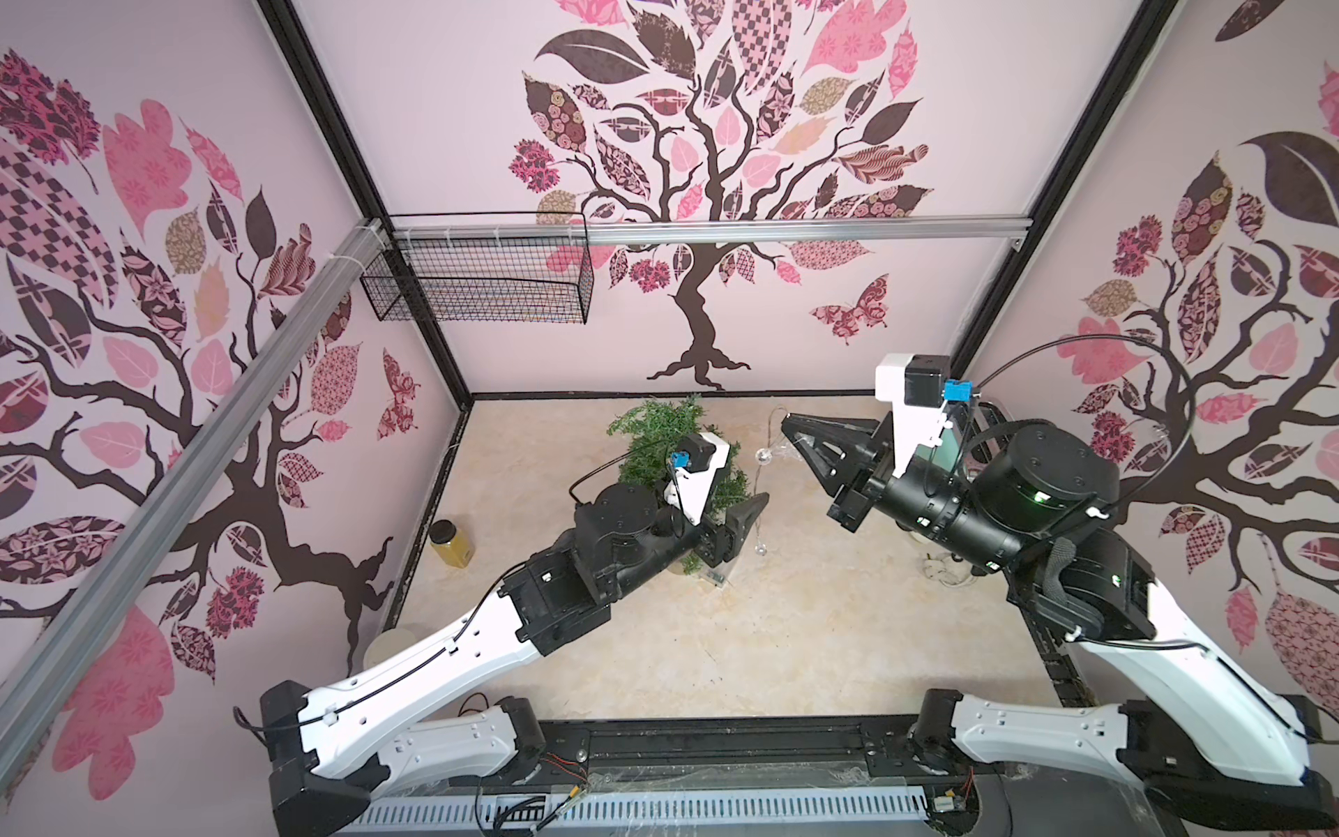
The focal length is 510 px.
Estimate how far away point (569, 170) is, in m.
0.875
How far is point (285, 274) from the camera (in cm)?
72.0
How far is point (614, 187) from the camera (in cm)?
90.5
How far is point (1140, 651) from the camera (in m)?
0.368
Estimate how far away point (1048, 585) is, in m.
0.364
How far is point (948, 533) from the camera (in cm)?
39.6
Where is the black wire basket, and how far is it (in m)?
(478, 268), 0.971 m
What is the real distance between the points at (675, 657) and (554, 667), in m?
0.201
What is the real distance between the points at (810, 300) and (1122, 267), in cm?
51.4
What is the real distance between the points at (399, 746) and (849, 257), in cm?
105.9
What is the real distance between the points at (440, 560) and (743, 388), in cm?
76.4
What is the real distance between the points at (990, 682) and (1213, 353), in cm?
56.7
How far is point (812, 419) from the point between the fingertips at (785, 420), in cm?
2.6
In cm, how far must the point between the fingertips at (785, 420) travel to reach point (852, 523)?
10.9
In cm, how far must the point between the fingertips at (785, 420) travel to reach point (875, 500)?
11.1
